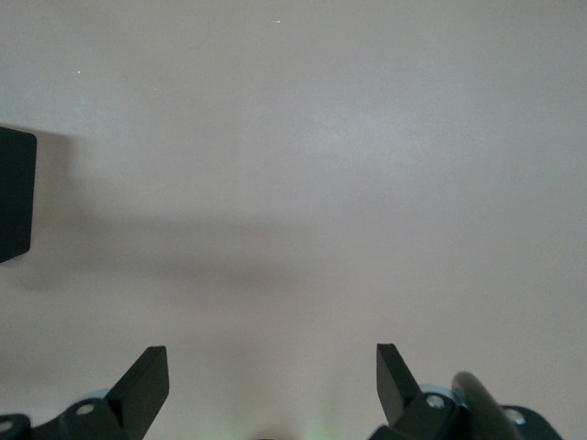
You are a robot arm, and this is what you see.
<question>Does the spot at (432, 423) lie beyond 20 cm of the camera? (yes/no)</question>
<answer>no</answer>
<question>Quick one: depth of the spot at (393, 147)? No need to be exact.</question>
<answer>62 cm</answer>
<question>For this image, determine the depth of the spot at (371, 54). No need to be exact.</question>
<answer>60 cm</answer>
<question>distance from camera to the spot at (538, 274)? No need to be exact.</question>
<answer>64 cm</answer>
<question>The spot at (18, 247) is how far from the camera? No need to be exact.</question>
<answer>63 cm</answer>
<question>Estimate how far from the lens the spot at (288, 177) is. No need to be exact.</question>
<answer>63 cm</answer>
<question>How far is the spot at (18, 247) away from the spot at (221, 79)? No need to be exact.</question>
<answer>47 cm</answer>
